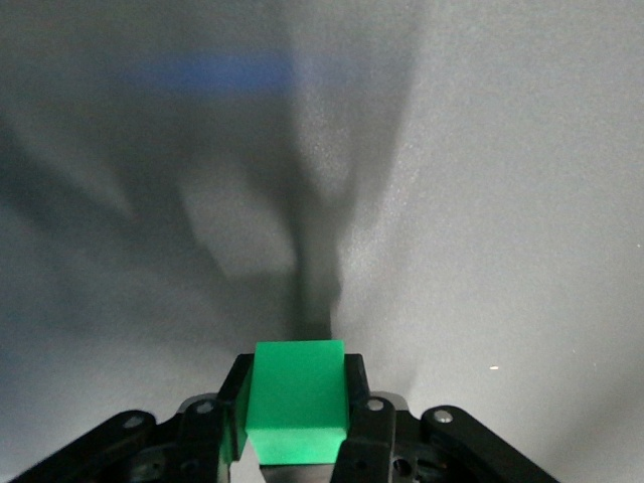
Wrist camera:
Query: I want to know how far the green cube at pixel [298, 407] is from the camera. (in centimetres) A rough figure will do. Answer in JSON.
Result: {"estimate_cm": 13}
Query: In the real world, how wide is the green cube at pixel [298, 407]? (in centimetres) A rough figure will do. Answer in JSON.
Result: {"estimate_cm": 3}
